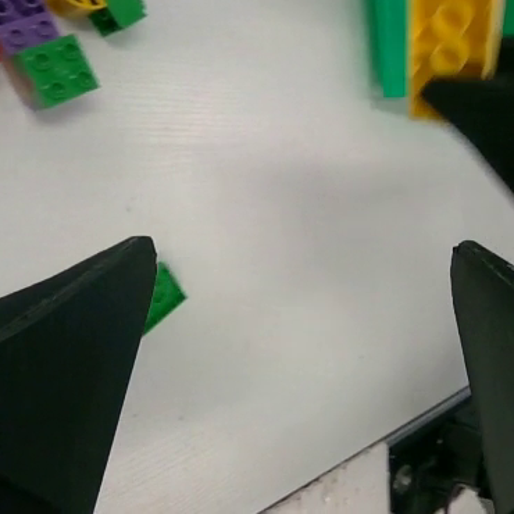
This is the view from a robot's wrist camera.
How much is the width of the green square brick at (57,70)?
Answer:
3.2 centimeters
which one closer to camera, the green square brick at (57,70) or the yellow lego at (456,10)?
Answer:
the yellow lego
